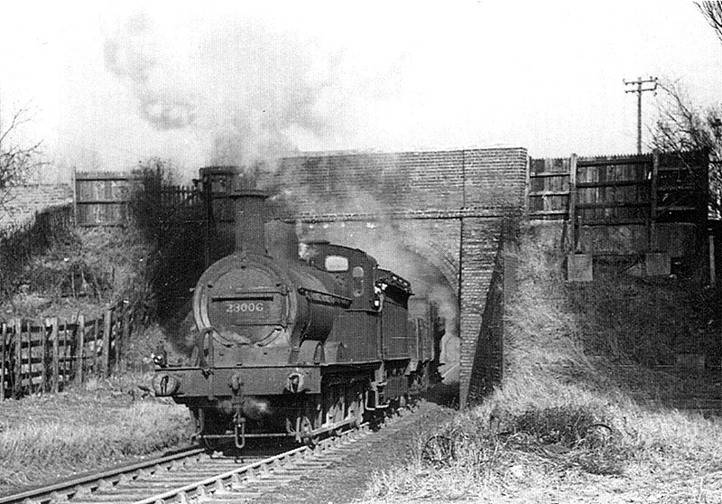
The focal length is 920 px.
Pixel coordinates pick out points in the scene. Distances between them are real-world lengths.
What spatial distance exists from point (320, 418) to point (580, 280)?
9666mm

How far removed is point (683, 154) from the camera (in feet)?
68.8

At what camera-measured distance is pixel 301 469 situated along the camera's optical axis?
1142 cm

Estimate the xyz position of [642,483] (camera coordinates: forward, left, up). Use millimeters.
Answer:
(8812, -2699, -2222)

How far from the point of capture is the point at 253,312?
12.6 meters

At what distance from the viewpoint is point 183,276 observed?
77.7 feet

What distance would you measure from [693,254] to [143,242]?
13.6 metres

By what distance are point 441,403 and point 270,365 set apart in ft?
36.2

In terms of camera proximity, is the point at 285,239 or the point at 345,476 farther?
the point at 285,239

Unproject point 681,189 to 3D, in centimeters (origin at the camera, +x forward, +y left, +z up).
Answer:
(2094, -732, 143)

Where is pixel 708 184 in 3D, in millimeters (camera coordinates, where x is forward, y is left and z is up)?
(20734, -7857, 1519)

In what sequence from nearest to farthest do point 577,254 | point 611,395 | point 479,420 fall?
point 479,420, point 611,395, point 577,254

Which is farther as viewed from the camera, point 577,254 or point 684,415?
point 577,254

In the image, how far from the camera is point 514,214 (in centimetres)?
2133

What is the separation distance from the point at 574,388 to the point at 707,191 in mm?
6462

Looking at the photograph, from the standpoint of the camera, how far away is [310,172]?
22812 mm

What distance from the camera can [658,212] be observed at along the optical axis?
827 inches

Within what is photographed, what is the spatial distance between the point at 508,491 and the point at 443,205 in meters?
13.7

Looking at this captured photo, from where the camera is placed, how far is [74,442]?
12.6 m

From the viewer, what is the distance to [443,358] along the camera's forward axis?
3662 cm

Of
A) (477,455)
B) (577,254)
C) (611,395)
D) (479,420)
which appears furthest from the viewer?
(577,254)

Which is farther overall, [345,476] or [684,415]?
[684,415]

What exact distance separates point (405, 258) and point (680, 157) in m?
7.02
